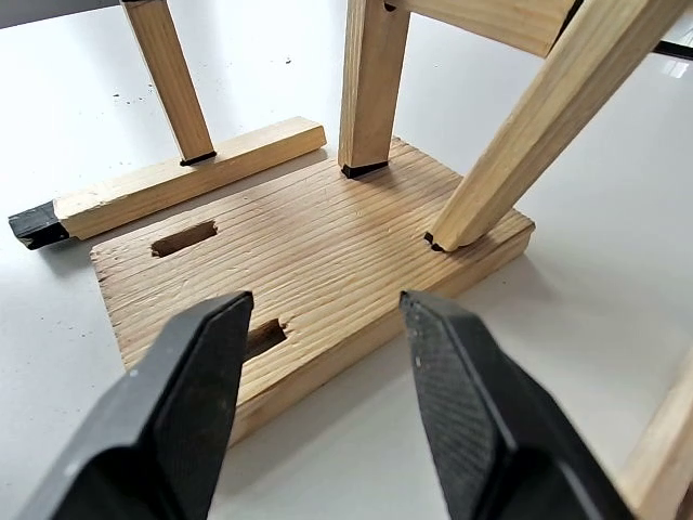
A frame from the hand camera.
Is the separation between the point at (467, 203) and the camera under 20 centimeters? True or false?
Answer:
True
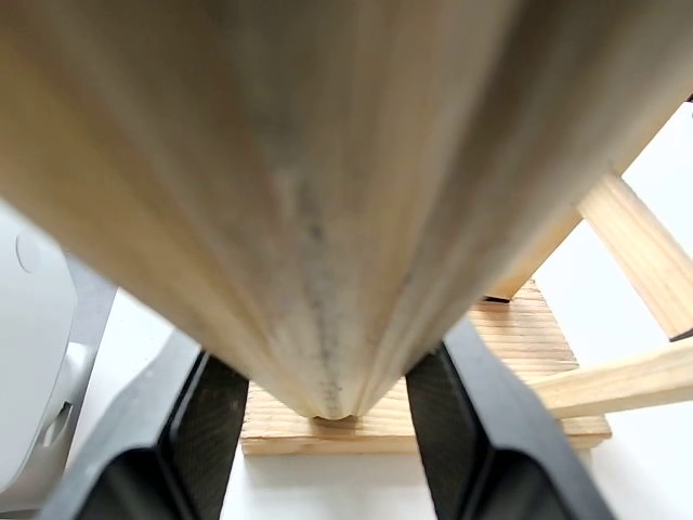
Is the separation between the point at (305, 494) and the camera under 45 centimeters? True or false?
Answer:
True
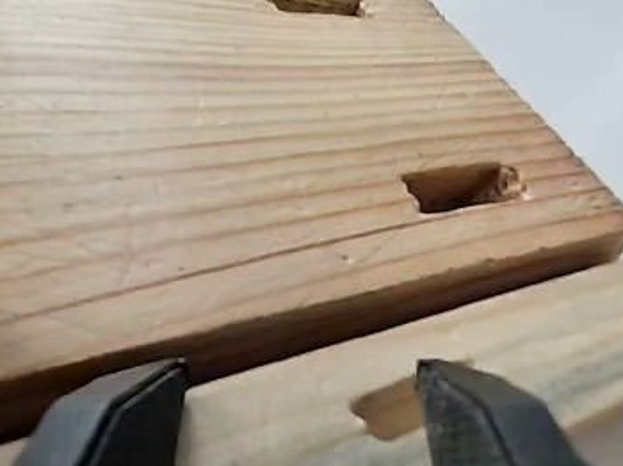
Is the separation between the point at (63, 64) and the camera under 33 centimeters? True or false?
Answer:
True
